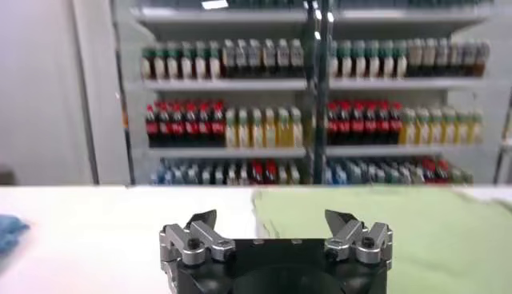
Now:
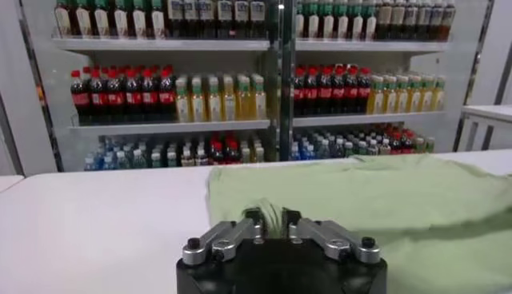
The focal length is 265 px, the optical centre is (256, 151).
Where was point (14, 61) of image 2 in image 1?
[102, 96]
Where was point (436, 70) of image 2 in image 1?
[473, 105]
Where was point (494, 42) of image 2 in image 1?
out of view
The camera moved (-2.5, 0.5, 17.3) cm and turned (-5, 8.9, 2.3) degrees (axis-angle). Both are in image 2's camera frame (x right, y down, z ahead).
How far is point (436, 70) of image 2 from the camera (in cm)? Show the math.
In image 1: (473, 105)
Lens distortion: small
Without the rotation = (473, 105) rotated by (5, -8.9, -2.3) degrees = (413, 80)
Parallax in x = 413 - 436 = -23 px
Pixels from centre = 413 - 256 = 157 px
Depth = (focal length * move right - pixels from centre * move ahead) / parallax = (265 * (-2.5) - 157 * 17.3) / (-23) = (-662.5 - 2716.1) / (-23) = -3378.6 / (-23) = 146.9 cm
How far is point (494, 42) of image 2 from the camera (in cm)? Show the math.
In image 1: out of view, so can't triangulate
Depth by eye ~ 190.4 cm
